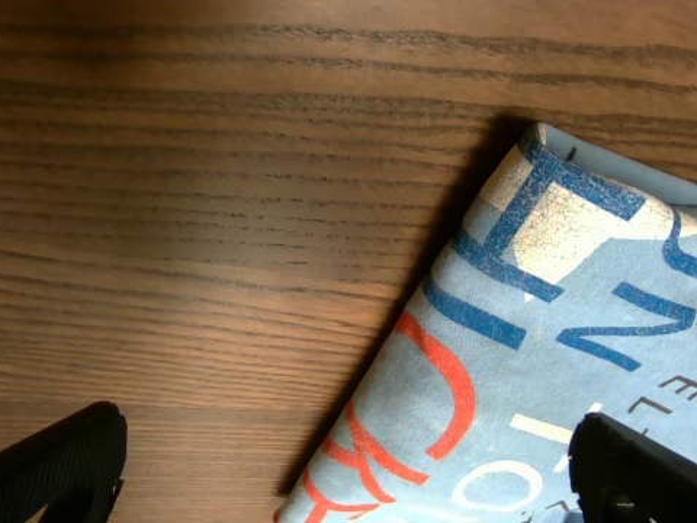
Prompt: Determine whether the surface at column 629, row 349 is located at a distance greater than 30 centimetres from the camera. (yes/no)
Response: No

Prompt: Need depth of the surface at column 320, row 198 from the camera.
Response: The camera depth at the surface at column 320, row 198 is 15.0 centimetres.

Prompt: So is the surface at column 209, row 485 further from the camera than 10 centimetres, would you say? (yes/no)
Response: Yes

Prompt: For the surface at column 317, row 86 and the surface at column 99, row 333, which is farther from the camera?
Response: Checking the surface at column 317, row 86 against the surface at column 99, row 333, the farther from the camera turns out to be the surface at column 99, row 333.

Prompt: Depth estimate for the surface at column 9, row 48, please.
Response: The range from the camera to the surface at column 9, row 48 is 11.3 centimetres.

